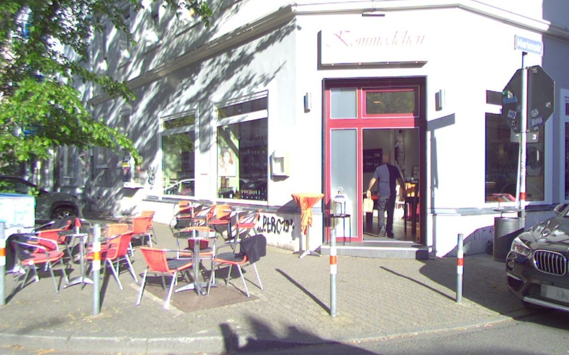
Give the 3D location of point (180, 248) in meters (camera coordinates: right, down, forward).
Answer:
(-1.39, 0.92, 6.44)

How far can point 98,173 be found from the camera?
65.5ft

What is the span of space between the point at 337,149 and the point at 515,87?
353 cm

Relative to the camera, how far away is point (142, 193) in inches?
615

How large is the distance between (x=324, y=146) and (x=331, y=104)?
88cm

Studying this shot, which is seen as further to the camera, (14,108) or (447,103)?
(447,103)

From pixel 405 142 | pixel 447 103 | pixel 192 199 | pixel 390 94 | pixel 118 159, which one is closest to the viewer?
pixel 447 103

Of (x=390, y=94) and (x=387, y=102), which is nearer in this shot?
(x=390, y=94)

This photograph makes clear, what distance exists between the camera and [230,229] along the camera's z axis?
36.3 feet

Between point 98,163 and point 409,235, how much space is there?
14.3 meters

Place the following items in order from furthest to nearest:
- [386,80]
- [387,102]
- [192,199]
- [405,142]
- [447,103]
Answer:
1. [405,142]
2. [192,199]
3. [387,102]
4. [386,80]
5. [447,103]

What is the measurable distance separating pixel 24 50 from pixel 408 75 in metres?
7.38

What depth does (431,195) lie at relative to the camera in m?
8.63

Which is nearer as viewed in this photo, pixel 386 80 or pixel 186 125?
pixel 386 80

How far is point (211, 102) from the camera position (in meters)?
11.9

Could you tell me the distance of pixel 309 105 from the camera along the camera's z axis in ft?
29.1

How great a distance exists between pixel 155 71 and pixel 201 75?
283 centimetres

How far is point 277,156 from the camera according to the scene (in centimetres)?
965

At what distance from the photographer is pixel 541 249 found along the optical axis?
16.2ft

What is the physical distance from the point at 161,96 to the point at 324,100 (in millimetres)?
7037

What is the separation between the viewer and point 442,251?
852 cm

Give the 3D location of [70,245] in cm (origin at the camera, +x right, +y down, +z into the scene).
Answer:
(-437, 134, 998)

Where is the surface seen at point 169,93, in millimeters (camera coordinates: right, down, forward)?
(-3339, -2356, 14034)
